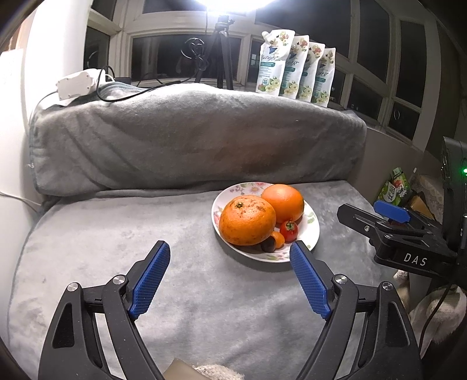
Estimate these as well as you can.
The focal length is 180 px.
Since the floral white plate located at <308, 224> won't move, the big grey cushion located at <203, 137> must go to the right in the image to meet it.
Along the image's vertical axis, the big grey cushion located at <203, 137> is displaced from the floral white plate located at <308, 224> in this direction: up.
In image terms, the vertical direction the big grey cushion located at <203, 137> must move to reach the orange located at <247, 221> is down.
